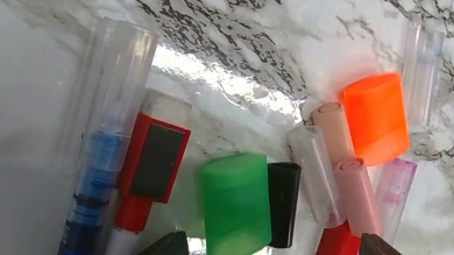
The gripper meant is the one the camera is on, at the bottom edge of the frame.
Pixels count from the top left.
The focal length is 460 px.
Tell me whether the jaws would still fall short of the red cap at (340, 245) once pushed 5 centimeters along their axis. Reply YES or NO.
NO
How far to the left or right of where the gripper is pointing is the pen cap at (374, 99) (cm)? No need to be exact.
4 centimeters to the right, roughly.
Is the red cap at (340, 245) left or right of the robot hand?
Right for the red cap at (340, 245).
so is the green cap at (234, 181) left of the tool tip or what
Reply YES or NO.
YES
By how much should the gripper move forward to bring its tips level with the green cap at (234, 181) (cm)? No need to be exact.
About 1 centimeter, forward only.
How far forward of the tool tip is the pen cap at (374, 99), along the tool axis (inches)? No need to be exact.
Approx. 2 inches.
